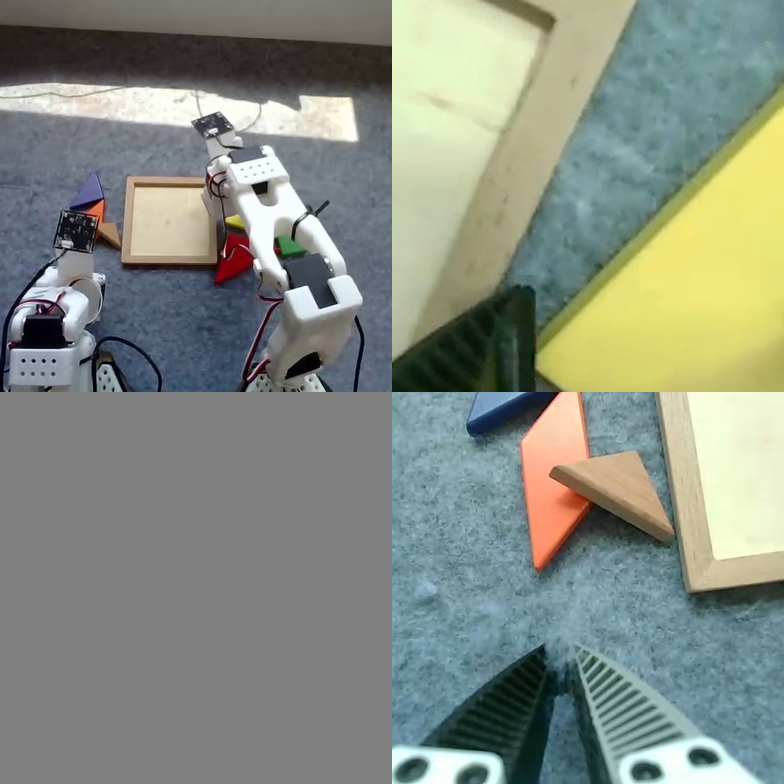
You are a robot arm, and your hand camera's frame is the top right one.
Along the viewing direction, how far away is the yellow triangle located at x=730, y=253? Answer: 0.116 metres
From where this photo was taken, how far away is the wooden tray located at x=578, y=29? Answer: 0.104 metres
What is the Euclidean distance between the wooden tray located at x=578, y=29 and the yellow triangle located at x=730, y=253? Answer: 0.043 metres
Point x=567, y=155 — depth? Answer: 0.120 metres
